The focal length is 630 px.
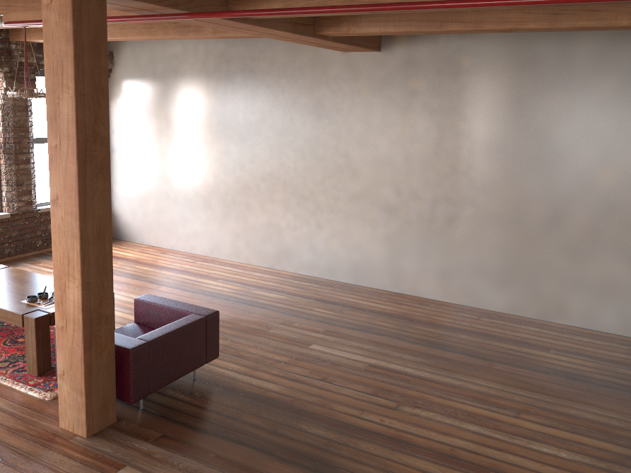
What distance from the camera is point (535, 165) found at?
7188 mm

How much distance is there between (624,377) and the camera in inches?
235

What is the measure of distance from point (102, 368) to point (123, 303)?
297 centimetres

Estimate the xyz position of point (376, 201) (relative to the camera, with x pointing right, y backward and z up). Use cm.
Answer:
(81, -822, 46)

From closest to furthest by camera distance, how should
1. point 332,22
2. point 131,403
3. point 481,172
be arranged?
point 131,403
point 332,22
point 481,172

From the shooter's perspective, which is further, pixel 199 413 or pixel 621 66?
pixel 621 66

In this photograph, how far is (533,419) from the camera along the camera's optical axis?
5.10 metres

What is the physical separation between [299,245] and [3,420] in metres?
4.86

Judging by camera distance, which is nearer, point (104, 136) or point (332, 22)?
point (104, 136)

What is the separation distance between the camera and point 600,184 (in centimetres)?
690

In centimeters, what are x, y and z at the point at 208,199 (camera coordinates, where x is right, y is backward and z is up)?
(-165, -958, 57)

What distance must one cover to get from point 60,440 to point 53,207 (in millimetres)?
1676

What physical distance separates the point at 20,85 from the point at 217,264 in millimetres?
3931

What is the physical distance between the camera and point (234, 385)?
17.9ft

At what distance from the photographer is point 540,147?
7128mm

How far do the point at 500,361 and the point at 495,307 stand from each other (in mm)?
1578

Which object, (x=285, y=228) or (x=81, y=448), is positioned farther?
(x=285, y=228)

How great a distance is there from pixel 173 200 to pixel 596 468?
23.8ft

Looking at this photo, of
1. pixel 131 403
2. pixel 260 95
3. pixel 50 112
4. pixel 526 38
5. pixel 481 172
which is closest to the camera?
pixel 50 112

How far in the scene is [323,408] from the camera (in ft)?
16.9

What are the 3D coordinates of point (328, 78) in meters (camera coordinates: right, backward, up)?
(0.18, -8.25, 2.10)

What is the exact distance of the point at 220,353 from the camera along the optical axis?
6139mm

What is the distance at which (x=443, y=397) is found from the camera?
541 cm
